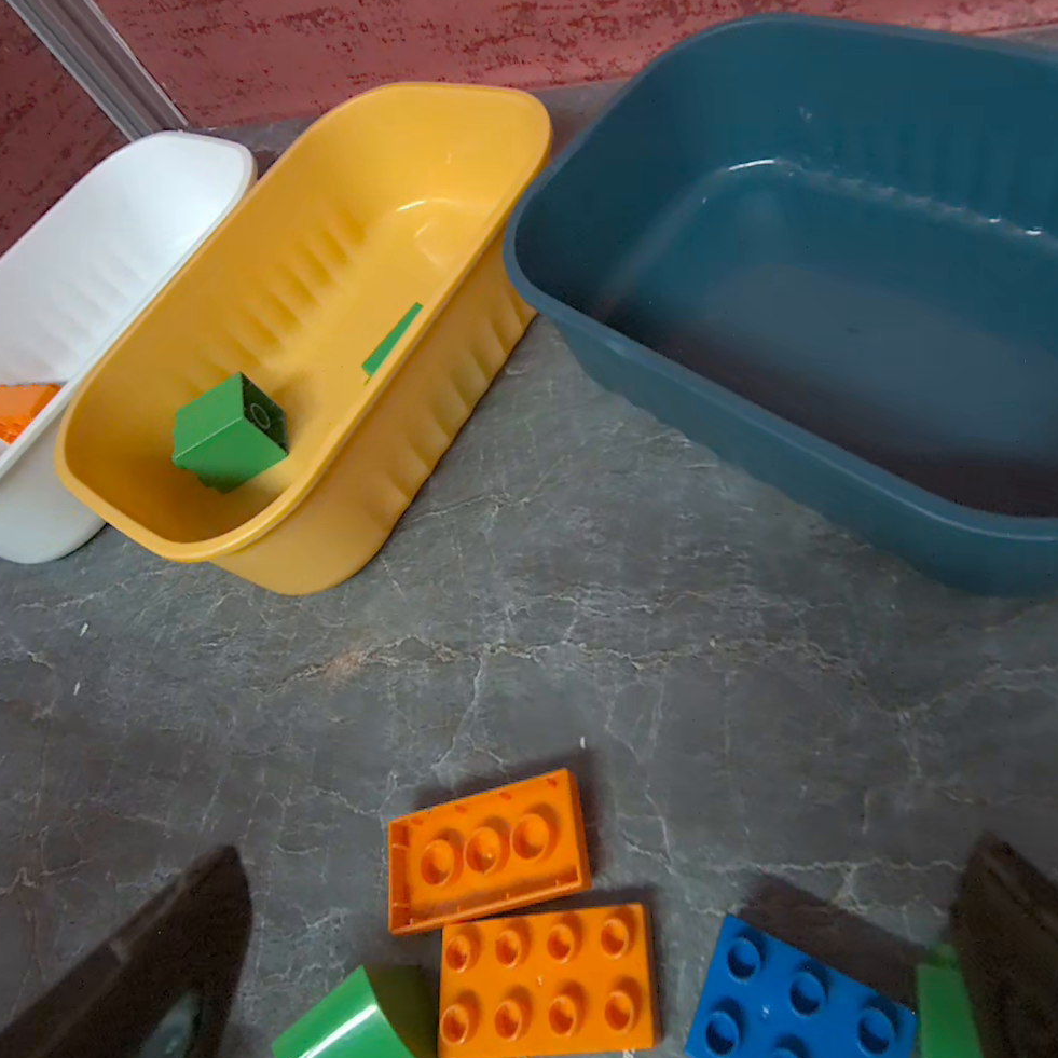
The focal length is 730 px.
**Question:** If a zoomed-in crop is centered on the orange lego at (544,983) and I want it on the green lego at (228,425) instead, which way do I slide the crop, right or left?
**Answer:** left

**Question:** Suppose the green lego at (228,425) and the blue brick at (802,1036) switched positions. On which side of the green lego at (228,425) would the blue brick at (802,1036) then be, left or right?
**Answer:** left

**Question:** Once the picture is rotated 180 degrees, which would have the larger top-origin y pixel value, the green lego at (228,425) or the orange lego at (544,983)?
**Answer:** the green lego

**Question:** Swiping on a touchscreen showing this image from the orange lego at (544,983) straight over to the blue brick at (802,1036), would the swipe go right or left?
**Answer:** right

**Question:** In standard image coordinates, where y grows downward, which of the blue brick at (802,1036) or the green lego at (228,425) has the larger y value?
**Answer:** the blue brick

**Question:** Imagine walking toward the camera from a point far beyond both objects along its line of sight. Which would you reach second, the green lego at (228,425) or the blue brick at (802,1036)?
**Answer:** the blue brick

